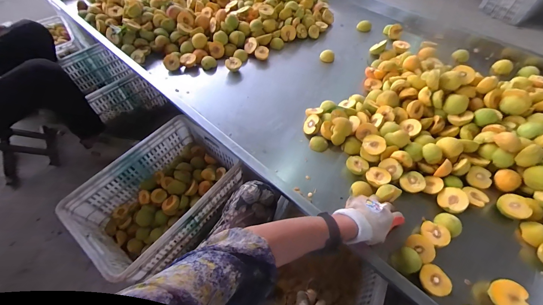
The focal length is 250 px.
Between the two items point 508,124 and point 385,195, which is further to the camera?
point 508,124

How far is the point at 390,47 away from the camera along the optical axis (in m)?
1.021

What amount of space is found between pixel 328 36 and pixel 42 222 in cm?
148.8

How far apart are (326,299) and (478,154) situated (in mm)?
629

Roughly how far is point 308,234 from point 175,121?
76.8cm

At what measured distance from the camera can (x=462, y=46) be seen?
40.47 inches

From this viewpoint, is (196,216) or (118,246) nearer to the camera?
(196,216)

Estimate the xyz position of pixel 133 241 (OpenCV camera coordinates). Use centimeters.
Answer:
(-56.2, 36.2, 100.4)

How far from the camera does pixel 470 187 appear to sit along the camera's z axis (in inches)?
25.31

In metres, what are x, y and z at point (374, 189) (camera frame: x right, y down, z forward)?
(0.270, 0.097, 0.649)

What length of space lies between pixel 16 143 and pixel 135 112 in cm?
55.4

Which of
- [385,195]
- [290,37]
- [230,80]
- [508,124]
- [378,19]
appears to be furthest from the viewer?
[378,19]

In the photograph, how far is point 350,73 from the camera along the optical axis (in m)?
0.944

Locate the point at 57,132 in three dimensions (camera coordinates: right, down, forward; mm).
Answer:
(-1211, -115, 1393)

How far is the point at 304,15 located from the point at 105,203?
3.726ft

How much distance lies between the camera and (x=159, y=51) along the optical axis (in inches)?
39.78

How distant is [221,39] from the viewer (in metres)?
1.007

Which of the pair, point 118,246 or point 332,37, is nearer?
point 118,246

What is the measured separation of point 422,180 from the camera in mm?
647

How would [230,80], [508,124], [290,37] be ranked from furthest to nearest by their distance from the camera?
[290,37], [230,80], [508,124]

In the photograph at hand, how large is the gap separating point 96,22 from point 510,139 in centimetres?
159.2

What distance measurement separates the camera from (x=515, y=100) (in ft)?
2.312

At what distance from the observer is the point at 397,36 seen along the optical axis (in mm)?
1055
